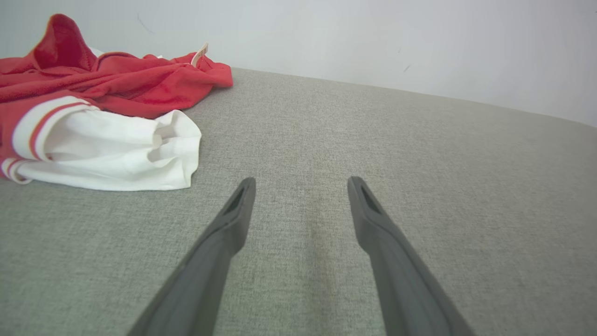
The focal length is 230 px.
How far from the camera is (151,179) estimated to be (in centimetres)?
15.4

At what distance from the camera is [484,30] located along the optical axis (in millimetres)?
465

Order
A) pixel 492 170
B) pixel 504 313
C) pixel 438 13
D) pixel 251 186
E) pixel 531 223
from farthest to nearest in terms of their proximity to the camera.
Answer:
1. pixel 438 13
2. pixel 492 170
3. pixel 531 223
4. pixel 504 313
5. pixel 251 186

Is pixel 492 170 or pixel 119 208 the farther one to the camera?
pixel 492 170

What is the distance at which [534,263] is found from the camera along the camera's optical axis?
0.512 feet

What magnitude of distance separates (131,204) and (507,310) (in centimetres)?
25.3

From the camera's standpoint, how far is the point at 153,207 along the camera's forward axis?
150 mm

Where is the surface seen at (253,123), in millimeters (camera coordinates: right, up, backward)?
(-45, 54, -229)

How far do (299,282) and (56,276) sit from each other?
0.445 ft

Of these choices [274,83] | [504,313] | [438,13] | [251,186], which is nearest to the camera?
[251,186]

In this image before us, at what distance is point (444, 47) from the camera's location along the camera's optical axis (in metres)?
0.492

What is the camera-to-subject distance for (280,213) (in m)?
0.159

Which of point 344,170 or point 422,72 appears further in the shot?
point 422,72

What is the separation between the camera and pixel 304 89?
0.309 meters

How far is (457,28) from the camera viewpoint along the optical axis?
0.464 meters

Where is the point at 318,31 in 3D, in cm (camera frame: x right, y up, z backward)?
(4.4, 30.8, -47.0)

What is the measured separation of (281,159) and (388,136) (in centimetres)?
12.3

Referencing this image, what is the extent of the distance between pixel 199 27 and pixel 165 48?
0.095 metres

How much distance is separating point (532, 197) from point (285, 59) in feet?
1.591

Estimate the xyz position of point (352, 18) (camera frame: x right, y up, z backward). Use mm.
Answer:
(112, 326, -456)

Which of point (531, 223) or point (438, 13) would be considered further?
point (438, 13)

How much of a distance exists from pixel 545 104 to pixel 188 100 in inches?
33.92

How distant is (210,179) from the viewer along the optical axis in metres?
0.171
